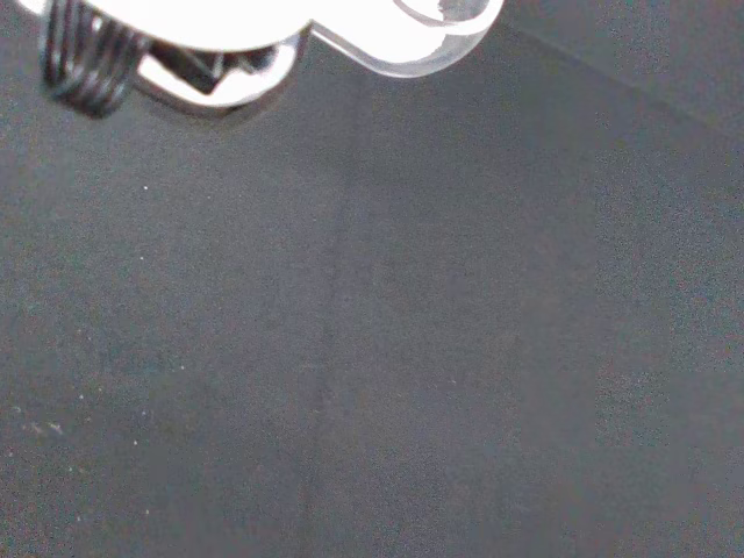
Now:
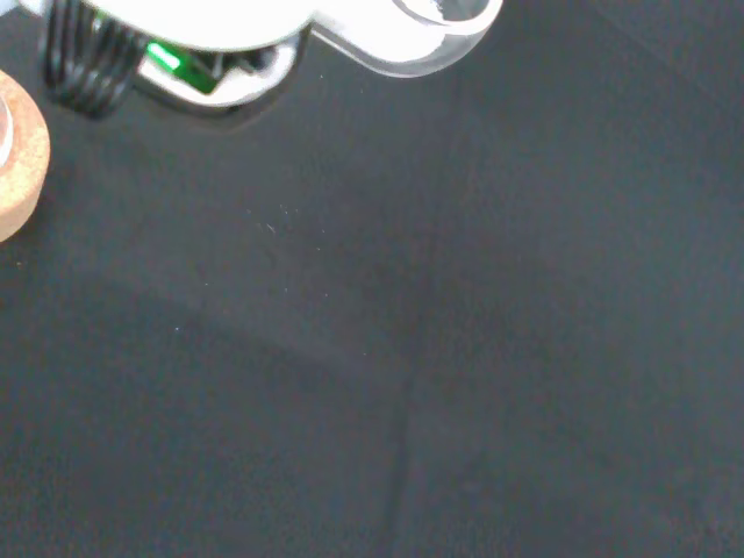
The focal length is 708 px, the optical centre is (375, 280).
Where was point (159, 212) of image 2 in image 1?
out of view
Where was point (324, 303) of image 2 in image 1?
[143, 535]
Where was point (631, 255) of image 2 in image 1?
[610, 347]
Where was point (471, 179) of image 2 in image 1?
[374, 291]
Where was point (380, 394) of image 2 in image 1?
out of view
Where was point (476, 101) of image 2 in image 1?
[375, 186]
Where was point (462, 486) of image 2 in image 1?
out of view
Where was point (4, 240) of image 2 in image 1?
out of view
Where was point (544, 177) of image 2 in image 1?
[479, 266]
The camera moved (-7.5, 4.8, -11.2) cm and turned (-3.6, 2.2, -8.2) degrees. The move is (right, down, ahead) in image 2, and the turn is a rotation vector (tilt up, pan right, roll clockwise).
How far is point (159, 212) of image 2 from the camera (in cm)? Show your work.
In image 1: out of view, so can't triangulate
Depth ≈ 33.3 cm
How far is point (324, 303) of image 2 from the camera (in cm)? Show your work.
In image 1: (143, 535)
Lens distortion: small
Corrected for the turn = (143, 535) rotated by (3.6, -2.2, 8.2) degrees = (86, 452)
Parallax in x = 86 − 324 = -238 px
Pixels from centre = 86 − 375 = -289 px
Depth = (focal length × move right − pixels from centre × move ahead) / parallax = (708 × (-7.5) − (-289) × (-11.2)) / (-238) = (-5310 − 3236.8) / (-238) = -8546.8 / (-238) = 35.9 cm
